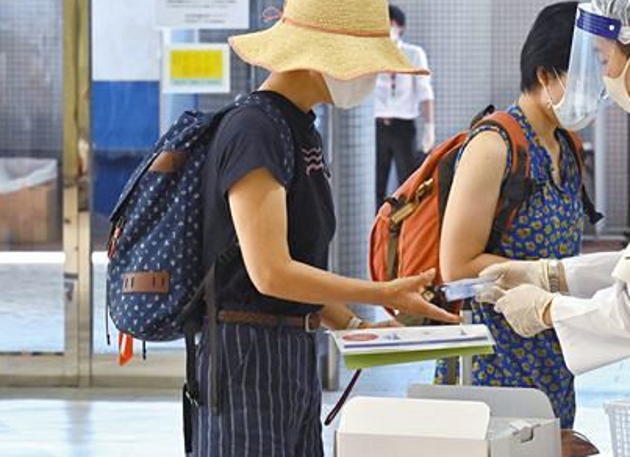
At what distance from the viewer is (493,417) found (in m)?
5.02

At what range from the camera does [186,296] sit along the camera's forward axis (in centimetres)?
493

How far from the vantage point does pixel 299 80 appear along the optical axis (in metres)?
5.03

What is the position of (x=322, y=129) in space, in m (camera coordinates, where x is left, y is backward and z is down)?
(-0.04, -11.96, -0.45)

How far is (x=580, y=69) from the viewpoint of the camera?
5.21 metres

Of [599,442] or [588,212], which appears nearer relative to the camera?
[588,212]

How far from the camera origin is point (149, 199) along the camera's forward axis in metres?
4.95

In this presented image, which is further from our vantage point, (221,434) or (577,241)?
(577,241)

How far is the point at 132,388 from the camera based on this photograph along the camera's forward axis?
480 inches

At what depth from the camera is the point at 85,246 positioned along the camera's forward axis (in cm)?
1212

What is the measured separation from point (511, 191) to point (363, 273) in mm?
6814

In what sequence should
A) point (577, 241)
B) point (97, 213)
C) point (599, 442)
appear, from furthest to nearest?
point (97, 213)
point (599, 442)
point (577, 241)

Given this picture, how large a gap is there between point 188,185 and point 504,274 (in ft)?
2.44

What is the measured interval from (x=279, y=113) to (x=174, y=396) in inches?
281

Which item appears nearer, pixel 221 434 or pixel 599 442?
pixel 221 434

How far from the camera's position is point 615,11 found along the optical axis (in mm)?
4799

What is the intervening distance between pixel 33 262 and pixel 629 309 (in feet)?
25.9

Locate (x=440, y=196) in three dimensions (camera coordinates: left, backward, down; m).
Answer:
(-0.29, -6.06, -0.07)

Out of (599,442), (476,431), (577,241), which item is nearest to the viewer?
(476,431)

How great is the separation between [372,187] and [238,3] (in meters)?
1.25

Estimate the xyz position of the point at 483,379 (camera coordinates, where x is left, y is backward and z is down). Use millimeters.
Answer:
(-370, -5815, 330)

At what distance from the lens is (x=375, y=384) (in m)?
12.3

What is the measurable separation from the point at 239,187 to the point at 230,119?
19 centimetres
